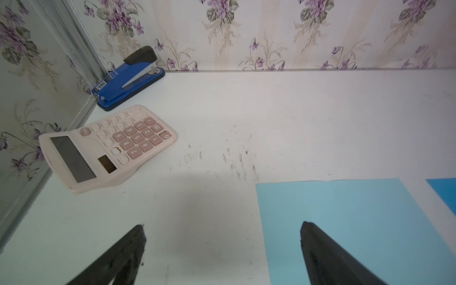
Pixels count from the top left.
[request] sideways offset the bright blue paper near (369, 214) vs gripper
[reply] Right: 18.4 centimetres.
[request] Does aligning the hand with the calculator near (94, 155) involve moving right?
[reply] Nope.
[request] What forward advance puts the fingertips level with the bright blue paper near (369, 214)?
[reply] 7.9 centimetres.
[request] What's the distance to the calculator from the camera position?
[reply] 22.4 centimetres.
